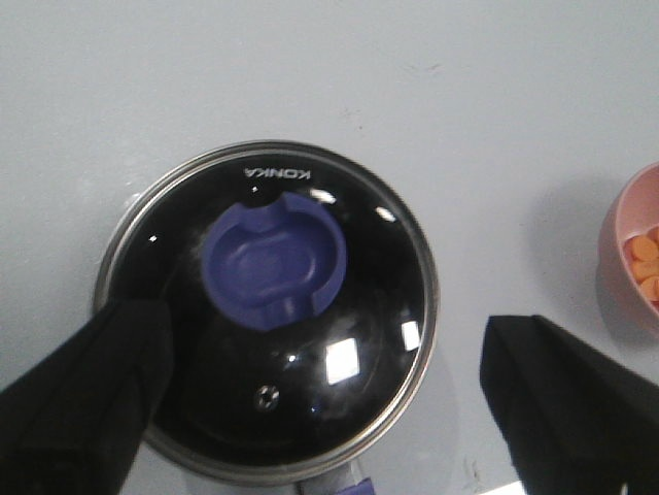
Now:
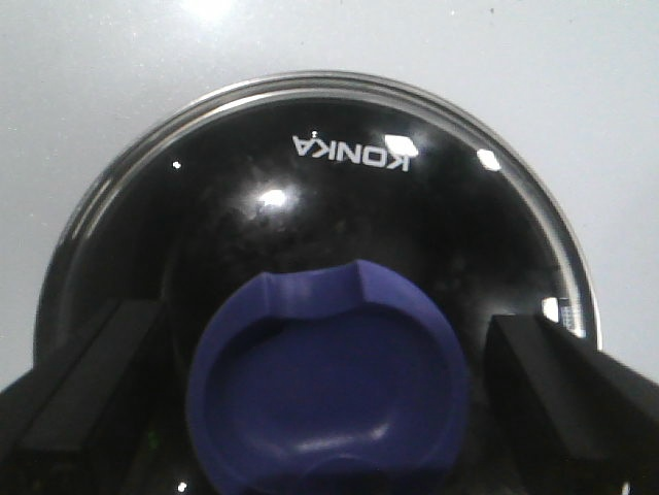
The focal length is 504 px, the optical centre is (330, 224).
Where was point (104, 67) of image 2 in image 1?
[103, 185]
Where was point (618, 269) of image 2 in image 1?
[473, 270]
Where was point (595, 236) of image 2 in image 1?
[453, 251]
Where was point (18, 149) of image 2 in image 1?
[39, 244]
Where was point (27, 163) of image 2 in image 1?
[46, 253]
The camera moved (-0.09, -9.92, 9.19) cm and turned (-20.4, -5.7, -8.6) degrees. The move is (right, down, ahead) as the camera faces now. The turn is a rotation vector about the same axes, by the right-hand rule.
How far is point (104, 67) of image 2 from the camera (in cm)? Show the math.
In image 1: (103, 185)
Lens distortion: small
With the camera's turn undone = (103, 185) rotated by (20.4, 5.7, 8.6) degrees = (163, -37)
Shift in y = -37 − 67 = -104 px
Pixels from centre = -37 − 224 = -261 px
Depth = (focal length × move down − pixels from centre × move ahead) / shift = (504 × (-9.92) − (-261) × 9.19) / (-104) = (-4999.68 − (-2398.59)) / (-104) = -2601.09 / (-104) = 25.0 cm
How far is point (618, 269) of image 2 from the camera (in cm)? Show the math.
In image 1: (473, 270)
Lens distortion: small
With the camera's turn undone = (473, 270) rotated by (20.4, 5.7, 8.6) degrees = (538, 113)
Shift in y = 113 − 269 = -156 px
Pixels from centre = 113 − 224 = -111 px
Depth = (focal length × move down − pixels from centre × move ahead) / shift = (504 × (-9.92) − (-111) × 9.19) / (-156) = (-4999.68 − (-1020.09)) / (-156) = -3979.59 / (-156) = 25.5 cm
